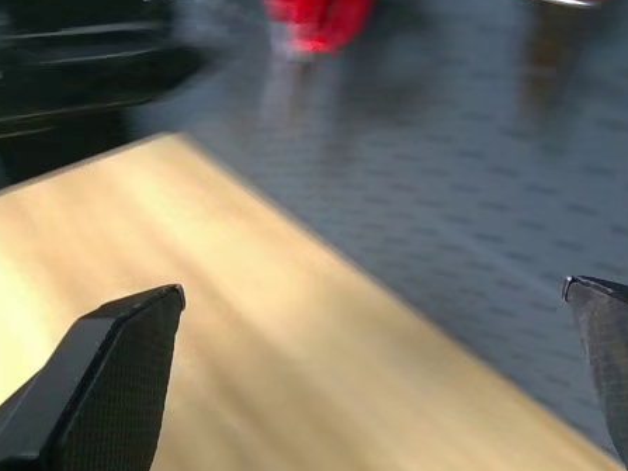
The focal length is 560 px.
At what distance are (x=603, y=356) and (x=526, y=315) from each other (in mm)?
262

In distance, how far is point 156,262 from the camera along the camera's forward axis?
47.5 cm

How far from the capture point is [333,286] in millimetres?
450

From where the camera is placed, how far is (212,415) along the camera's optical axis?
361 millimetres

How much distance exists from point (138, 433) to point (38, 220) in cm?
50.3

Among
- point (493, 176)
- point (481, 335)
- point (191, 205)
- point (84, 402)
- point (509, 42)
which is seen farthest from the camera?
point (191, 205)

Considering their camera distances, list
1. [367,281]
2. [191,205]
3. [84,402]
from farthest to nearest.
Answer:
[191,205]
[367,281]
[84,402]

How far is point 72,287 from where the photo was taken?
1.492 feet

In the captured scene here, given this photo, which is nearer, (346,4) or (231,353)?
(346,4)

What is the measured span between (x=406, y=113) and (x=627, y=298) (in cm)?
26.9

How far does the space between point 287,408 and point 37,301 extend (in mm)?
227

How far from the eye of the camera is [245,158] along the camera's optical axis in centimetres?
53.1

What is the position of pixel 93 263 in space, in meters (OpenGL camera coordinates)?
(-0.188, -0.024, -0.475)

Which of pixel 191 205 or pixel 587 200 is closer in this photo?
pixel 587 200

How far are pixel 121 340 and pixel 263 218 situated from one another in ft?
1.44

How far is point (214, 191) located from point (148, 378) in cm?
47.6

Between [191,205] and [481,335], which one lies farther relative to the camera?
[191,205]

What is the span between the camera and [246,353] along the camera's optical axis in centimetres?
39.9

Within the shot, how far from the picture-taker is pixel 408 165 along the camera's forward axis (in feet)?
1.18

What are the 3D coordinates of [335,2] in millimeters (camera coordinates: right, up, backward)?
(12, 128, -306)

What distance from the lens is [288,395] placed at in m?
0.37

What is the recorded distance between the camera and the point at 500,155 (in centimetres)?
30.1

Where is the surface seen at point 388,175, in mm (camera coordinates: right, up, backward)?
(51, 41, -379)
